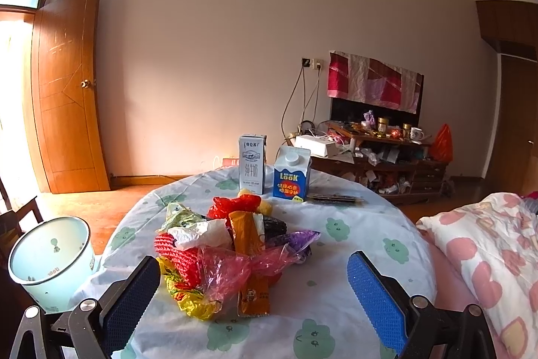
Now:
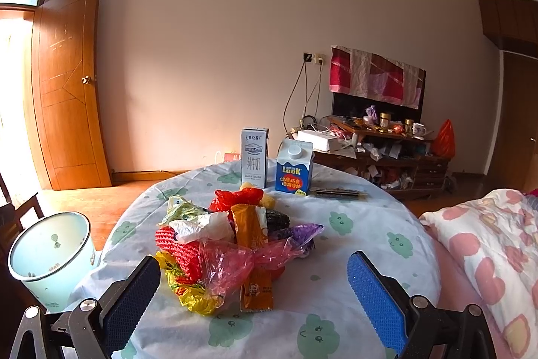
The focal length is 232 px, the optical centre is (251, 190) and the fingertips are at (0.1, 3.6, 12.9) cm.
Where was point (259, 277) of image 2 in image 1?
[256, 283]
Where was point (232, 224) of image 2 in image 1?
[230, 230]
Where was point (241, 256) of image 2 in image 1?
[239, 262]
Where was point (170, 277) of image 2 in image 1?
[169, 283]
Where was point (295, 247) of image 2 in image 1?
[291, 254]
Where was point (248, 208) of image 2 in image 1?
[246, 215]
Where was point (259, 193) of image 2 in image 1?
[257, 200]
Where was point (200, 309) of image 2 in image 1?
[199, 314]
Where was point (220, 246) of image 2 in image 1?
[218, 253]
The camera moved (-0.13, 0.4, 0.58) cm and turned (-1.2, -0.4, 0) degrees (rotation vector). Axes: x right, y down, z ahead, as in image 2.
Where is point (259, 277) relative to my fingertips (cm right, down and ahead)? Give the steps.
Same point in image 1: (256, 283)
Lens distortion: small
Corrected for the turn = (256, 283) rotated by (1.2, 0.4, 0) degrees = (258, 277)
Shift in x = 258 - 259 = -1 px, too small to triangulate
Depth: about 25.1 cm
Right of the camera: about 0.9 cm
Down from the camera: about 9.9 cm
Offset = (right, down, depth) - fingertips = (0.9, 9.9, 25.1) - (0.1, 3.6, 12.9) = (0.8, 6.3, 12.2) cm
Would closing now pinch that exact spot? no
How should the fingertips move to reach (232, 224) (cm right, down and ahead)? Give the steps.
Same point in image 1: (230, 230)
Lens distortion: small
Corrected for the turn = (230, 230) rotated by (1.2, 0.4, 0) degrees = (232, 225)
Shift in y = 225 - 224 = 1 px, too small to triangulate
Depth: about 30.2 cm
Right of the camera = (x - centre x) * depth / focal length = (232 - 251) * 30.2 / 232 = -2.5 cm
Down from the camera = (y - centre y) * depth / focal length = (224 - 190) * 30.2 / 232 = 4.4 cm
Offset = (right, down, depth) - fingertips = (-2.5, 4.4, 30.2) - (0.1, 3.6, 12.9) = (-2.6, 0.8, 17.3) cm
Would closing now pinch that exact spot? no
